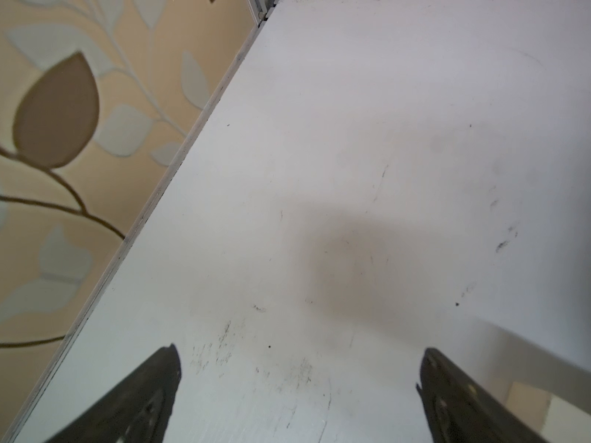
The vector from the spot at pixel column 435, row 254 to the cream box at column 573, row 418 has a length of 9 centimetres.
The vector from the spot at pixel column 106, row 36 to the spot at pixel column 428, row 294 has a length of 38 centimetres.
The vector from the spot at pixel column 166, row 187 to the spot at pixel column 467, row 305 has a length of 30 centimetres.
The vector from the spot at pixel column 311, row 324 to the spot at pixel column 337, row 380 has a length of 4 centimetres.
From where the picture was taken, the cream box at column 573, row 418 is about 11 centimetres away.
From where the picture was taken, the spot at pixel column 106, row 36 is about 26 centimetres away.
